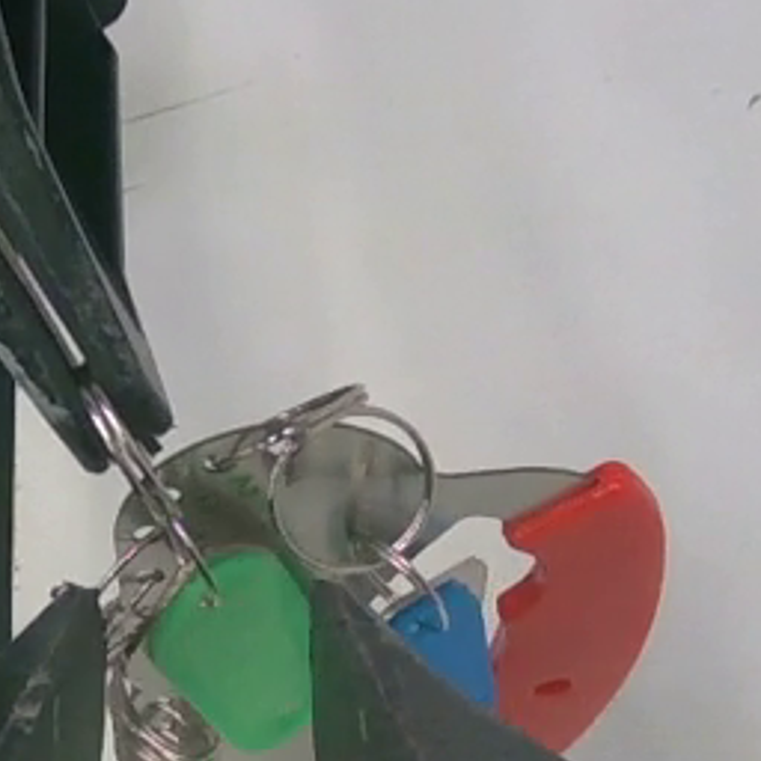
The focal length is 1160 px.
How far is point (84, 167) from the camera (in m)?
0.165
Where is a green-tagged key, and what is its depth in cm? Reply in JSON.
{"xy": [230, 649], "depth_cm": 15.3}
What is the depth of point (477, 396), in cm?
36.0
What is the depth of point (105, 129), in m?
0.177
